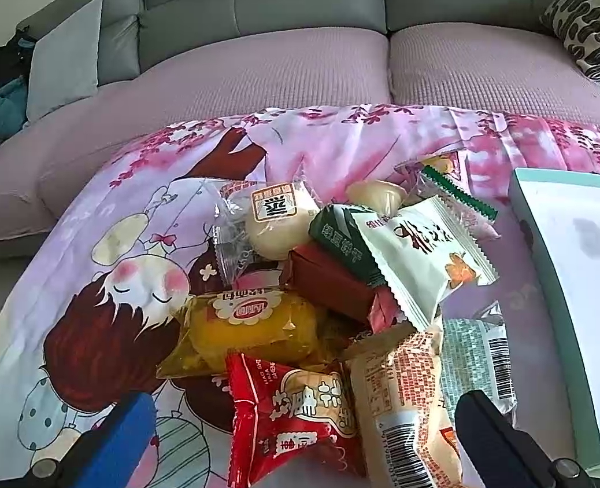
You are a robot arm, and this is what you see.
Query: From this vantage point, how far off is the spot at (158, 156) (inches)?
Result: Estimated at 16.5 inches.
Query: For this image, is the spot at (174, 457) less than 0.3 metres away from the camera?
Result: yep
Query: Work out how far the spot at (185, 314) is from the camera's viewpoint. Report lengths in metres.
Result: Approximately 0.204 metres.
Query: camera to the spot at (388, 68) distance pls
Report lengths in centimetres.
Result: That's 63.4 centimetres.
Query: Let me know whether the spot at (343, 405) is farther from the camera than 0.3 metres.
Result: nope
